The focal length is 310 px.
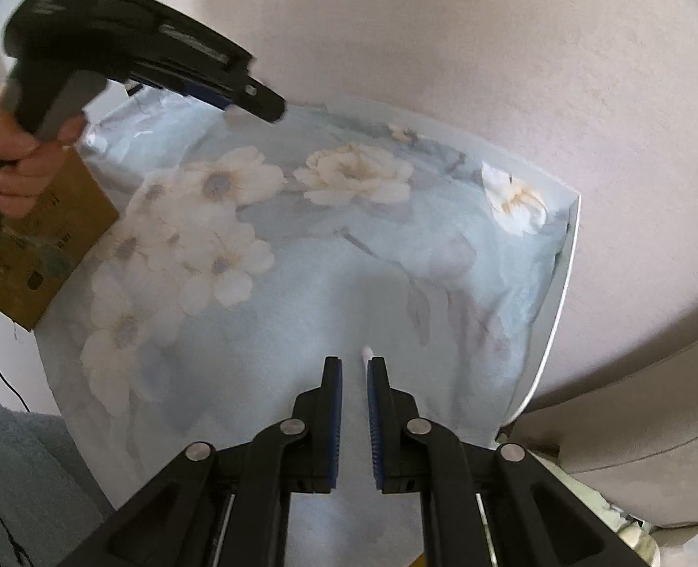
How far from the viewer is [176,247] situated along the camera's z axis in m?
0.210

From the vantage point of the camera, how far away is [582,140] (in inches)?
6.59

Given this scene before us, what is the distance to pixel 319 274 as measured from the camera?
0.630ft

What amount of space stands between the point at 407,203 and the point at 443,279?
0.069m

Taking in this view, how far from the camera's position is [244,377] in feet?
0.522

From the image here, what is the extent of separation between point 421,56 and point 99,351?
1.139ft

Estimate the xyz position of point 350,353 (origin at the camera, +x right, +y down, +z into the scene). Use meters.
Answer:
(0.001, 0.038, 0.165)

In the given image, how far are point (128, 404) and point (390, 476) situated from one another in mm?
173

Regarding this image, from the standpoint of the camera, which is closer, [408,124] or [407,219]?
[407,219]

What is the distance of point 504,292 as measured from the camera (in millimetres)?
178

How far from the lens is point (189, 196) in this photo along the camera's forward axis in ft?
0.788

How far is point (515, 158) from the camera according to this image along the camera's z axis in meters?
0.219

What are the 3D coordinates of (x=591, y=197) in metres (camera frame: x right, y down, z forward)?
(0.206, -0.074, 0.192)

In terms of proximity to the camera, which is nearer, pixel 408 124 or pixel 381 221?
pixel 381 221

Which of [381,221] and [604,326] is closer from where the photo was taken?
[381,221]

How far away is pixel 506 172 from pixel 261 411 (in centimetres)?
25.8

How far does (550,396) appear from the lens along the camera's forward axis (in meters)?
0.387
